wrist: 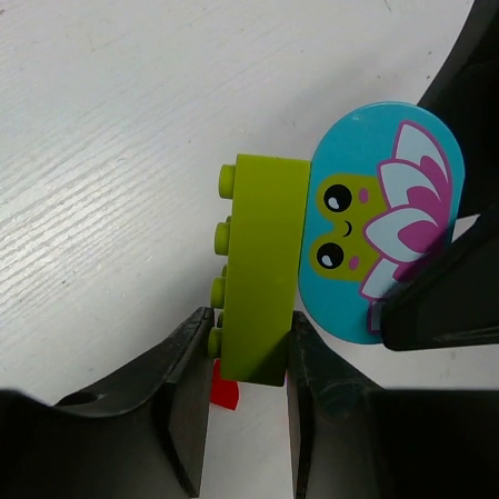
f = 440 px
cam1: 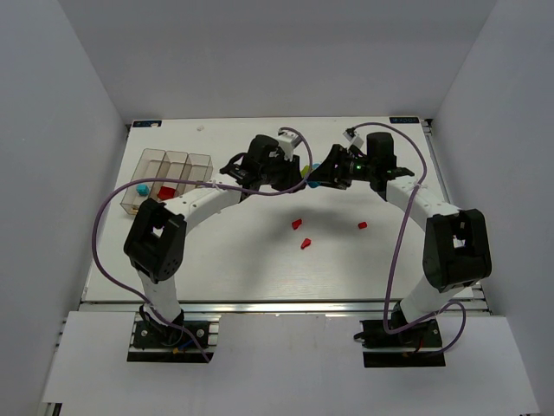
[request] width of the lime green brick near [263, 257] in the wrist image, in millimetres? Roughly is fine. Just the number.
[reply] 19
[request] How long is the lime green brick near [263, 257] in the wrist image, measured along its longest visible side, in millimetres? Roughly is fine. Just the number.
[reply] 64
